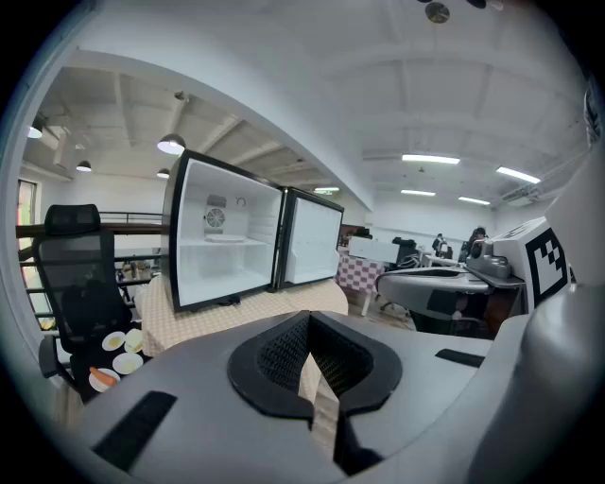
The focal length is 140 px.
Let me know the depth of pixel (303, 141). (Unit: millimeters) 1685 mm
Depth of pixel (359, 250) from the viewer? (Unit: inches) 72.4 in
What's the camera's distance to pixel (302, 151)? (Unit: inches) 72.9 in
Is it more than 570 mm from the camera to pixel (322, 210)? yes
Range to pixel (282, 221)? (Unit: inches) 24.7 in
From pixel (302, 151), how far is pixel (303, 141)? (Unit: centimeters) 17.8 cm
